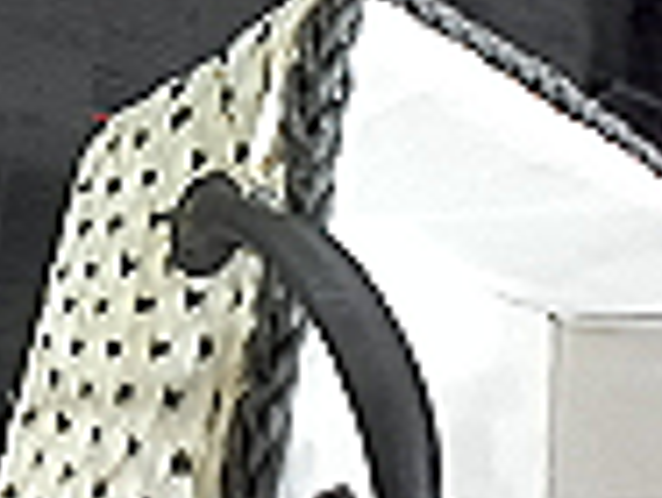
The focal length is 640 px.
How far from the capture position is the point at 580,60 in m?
1.780

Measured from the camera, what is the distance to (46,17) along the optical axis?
81.7 centimetres

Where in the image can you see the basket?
(516, 252)

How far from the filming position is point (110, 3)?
88.3 cm

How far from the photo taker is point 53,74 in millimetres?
820

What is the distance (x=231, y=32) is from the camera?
102.4 cm

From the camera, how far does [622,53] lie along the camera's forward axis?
1950 mm

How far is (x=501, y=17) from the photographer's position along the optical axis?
1549 mm

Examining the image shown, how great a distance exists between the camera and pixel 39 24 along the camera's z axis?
81.0cm

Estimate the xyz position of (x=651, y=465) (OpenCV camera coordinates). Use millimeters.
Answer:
(197, 135, 426)
